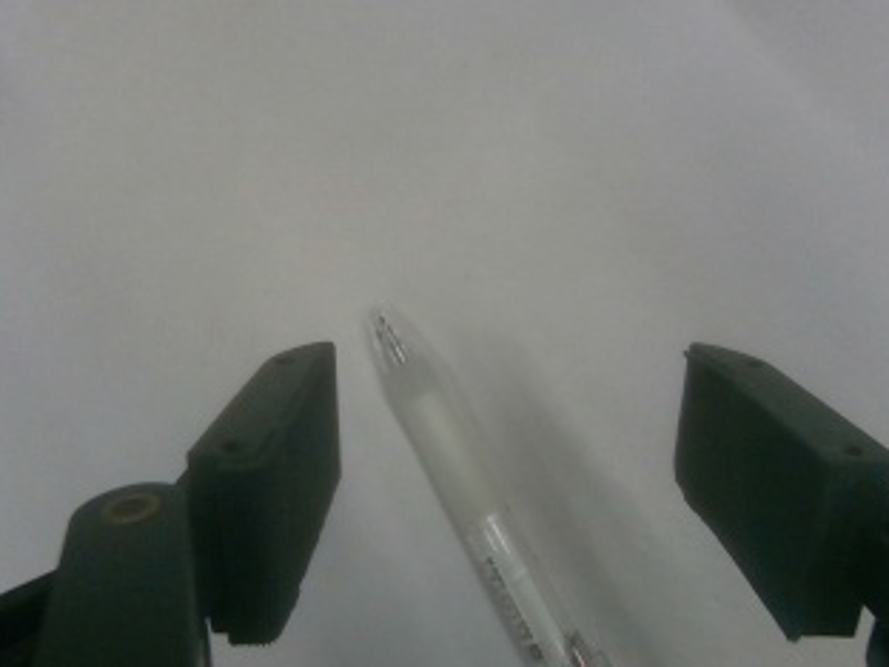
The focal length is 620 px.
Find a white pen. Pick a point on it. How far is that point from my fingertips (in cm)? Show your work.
Where the fingertips would meet: pixel (500, 390), depth ≈ 11.2 cm
White pen: pixel (434, 414), depth ≈ 14.8 cm
Forward = object depth - fingertip depth = 14.8 - 11.2 = 3.6 cm
Right of the fingertips ≈ -1.3 cm
Down from the fingertips ≈ 0.9 cm
Distance = √(forward² + right² + down²) = √(3.6² + (-1.3)² + 0.9²) = 3.9 cm
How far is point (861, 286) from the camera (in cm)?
15.2
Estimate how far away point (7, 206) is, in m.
0.161
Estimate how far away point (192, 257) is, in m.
0.157
